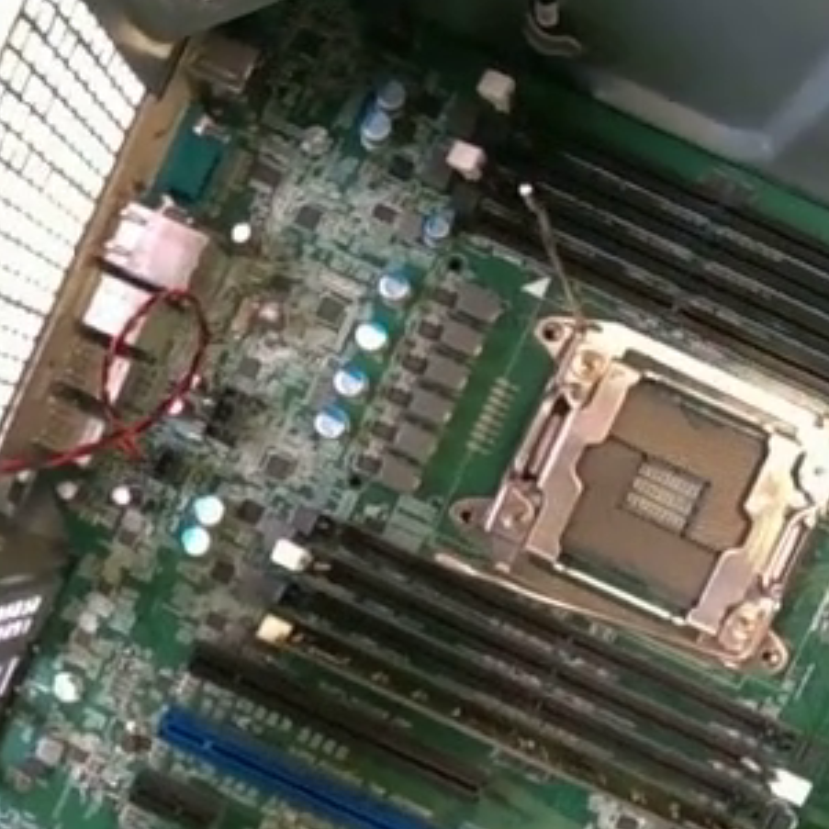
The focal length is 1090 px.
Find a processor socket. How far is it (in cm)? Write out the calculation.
Location: (659, 494)
Edge pixels: (524, 436), (800, 556)
Apparent span = √((800 − 524)² + (556 − 436)²) = 301 px
Actual span ≈ 8.2 cm
Distance from the camera = focal length × actual span / apparent span = 1090 × 8.2 / 301 = 29.7 cm
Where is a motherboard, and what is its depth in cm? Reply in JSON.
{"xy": [351, 552], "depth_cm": 30.2}
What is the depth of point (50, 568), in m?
0.295
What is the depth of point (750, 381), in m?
0.300
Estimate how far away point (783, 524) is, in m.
0.296
